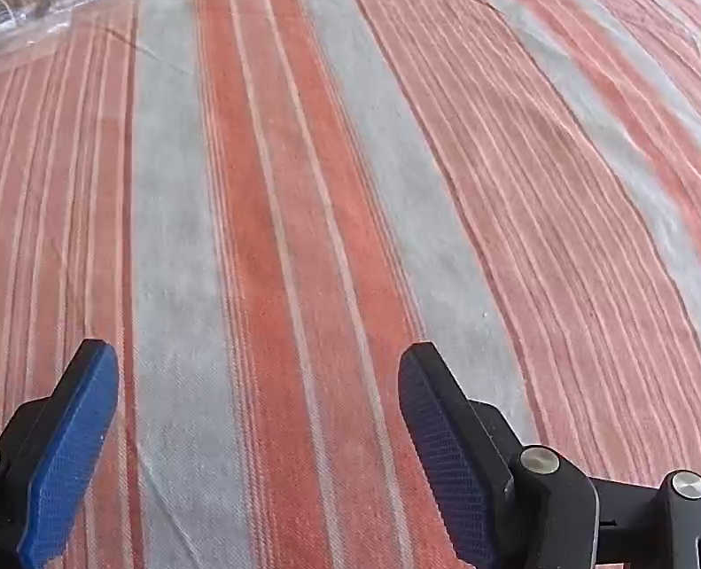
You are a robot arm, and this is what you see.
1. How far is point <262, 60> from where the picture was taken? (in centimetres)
20 centimetres.
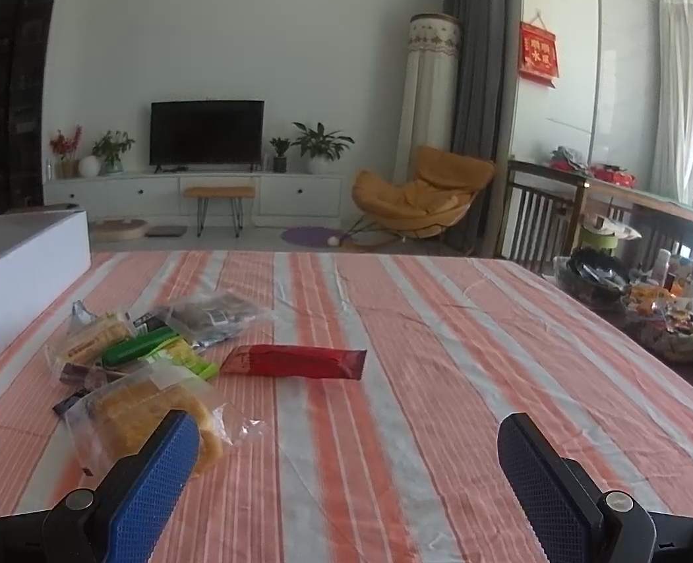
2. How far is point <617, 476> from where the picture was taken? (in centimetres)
24 centimetres.
